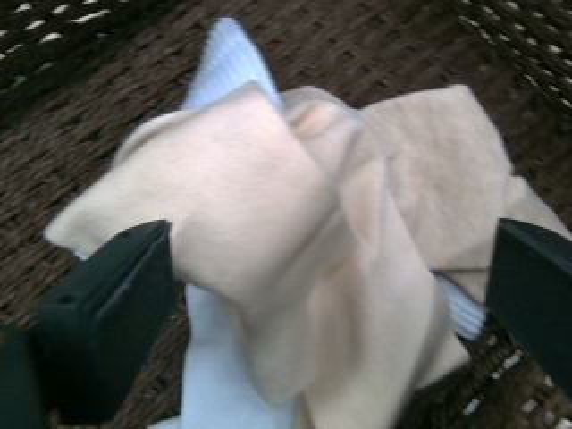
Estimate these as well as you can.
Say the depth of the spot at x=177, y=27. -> Approx. 194 millimetres.
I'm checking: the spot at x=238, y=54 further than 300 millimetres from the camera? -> Nope.
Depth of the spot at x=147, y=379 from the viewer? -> Approx. 164 millimetres.
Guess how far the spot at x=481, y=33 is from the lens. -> Approx. 212 millimetres.
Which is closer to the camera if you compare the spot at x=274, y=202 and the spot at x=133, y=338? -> The spot at x=133, y=338.
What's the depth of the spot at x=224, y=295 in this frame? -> Approx. 111 millimetres.
